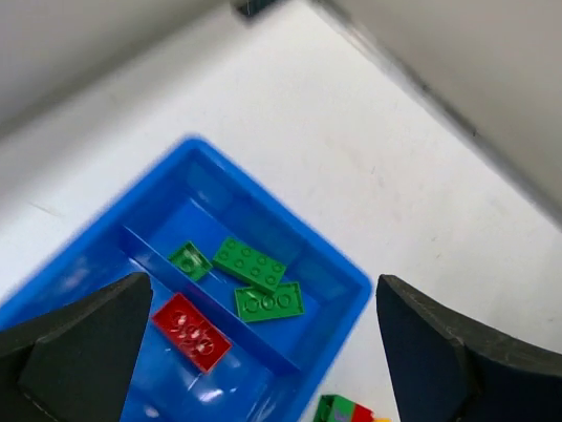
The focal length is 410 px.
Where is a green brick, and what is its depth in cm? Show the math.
Pixel: (236, 258)
Endpoints: (219, 249), (279, 281)
Size in pixels = sqrt((279 - 219)**2 + (281 - 249)**2) = 68 px
True size ~ 6.0 cm
Distance from the camera = focal length * true size / size in pixels = 410 * 6.0 / 68 = 36.2 cm
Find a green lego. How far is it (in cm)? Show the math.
Pixel: (257, 307)
Endpoints: (237, 306), (300, 298)
Size in pixels = sqrt((300 - 237)**2 + (306 - 298)**2) = 64 px
True size ~ 6.0 cm
Distance from the camera = focal length * true size / size in pixels = 410 * 6.0 / 64 = 38.4 cm
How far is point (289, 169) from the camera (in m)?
0.446
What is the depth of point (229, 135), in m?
0.434
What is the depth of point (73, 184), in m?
0.361
